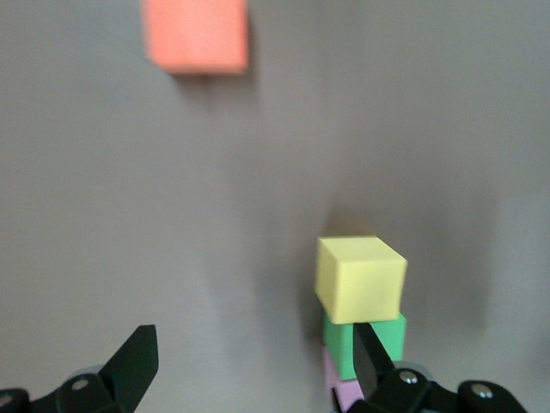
[request] The yellow block near (359, 280) would end up on which side, left or right, if the picture were turned through 360°?
[reply] Right
[request] If the robot turned its wrist camera as little as possible so that the yellow block near (359, 280) just slipped out of view, would it turn left or right?
[reply] Left
